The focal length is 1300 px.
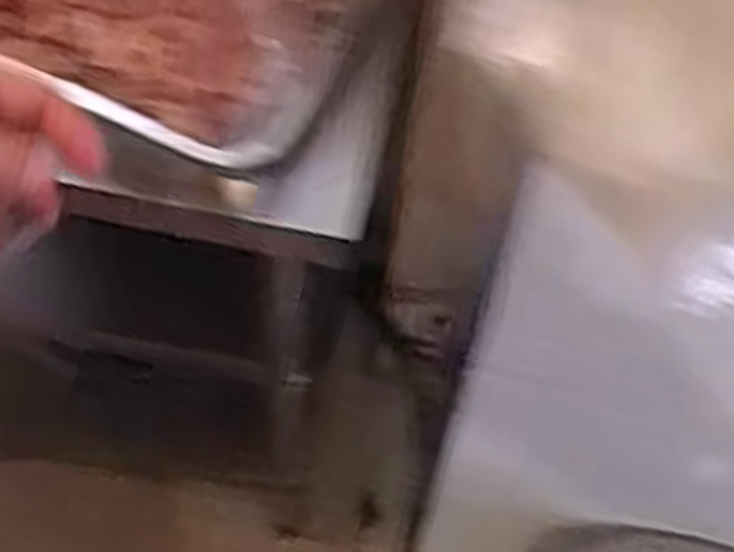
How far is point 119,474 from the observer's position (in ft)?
4.68

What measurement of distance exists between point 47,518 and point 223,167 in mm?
801

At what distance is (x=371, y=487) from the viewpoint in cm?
147.0

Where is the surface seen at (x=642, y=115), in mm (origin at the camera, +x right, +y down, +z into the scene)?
(119, -69, 567)

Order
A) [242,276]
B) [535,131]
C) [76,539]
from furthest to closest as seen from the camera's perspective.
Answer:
1. [76,539]
2. [242,276]
3. [535,131]

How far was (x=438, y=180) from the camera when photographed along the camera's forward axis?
3.580 ft

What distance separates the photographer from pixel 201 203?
0.77m

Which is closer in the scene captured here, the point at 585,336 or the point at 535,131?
the point at 535,131

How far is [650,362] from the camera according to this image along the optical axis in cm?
91.5

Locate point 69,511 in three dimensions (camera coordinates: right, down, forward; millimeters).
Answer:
(-327, 259, 1431)

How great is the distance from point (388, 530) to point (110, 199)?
2.532 feet

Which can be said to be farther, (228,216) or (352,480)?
(352,480)

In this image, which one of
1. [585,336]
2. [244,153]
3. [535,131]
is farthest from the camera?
[585,336]

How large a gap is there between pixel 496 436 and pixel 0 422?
22.91 inches

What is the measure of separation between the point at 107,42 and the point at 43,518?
814 millimetres

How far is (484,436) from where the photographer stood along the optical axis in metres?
1.06

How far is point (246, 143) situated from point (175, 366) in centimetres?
37.5

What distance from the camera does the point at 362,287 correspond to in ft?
4.53

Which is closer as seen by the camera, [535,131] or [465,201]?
[535,131]

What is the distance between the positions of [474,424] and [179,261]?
27.0 cm

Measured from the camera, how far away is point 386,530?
1.46 m

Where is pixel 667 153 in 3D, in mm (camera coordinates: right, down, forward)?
(129, -53, 563)

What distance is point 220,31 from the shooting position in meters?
0.76
